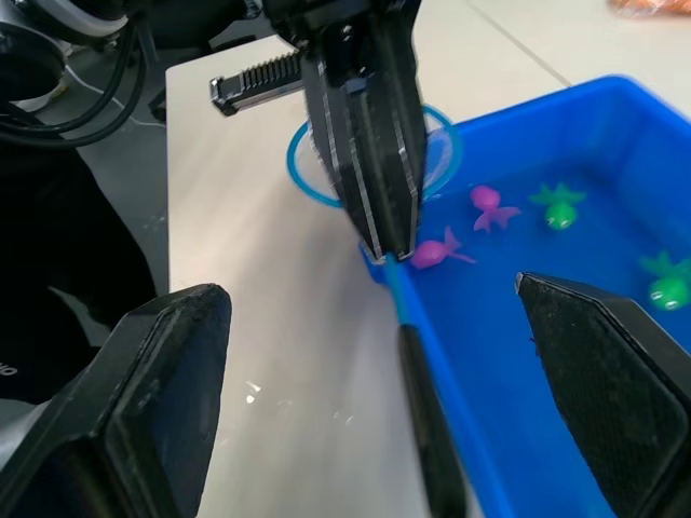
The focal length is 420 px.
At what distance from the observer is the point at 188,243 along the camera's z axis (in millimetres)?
365

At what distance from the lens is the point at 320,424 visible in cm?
25.6

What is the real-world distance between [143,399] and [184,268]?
1.011ft

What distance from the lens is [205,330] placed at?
0.08 m

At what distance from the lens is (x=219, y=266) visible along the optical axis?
0.34m

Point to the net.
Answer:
(419,399)

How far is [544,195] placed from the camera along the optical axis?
295 millimetres

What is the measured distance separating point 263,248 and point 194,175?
13.8cm

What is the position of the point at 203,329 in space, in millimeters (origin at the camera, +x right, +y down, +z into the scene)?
(-26, 14, 77)

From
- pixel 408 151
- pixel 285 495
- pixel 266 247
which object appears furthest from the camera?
pixel 266 247

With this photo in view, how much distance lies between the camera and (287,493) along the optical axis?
23.7 centimetres

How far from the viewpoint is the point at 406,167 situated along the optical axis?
0.412 ft

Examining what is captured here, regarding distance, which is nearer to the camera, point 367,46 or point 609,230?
point 367,46

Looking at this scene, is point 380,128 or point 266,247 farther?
point 266,247

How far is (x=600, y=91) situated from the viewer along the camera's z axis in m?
0.28

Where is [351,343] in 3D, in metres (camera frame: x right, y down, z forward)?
(0.004, 0.058, 0.279)

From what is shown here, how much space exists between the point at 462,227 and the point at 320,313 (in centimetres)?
11.7

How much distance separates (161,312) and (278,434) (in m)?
0.21
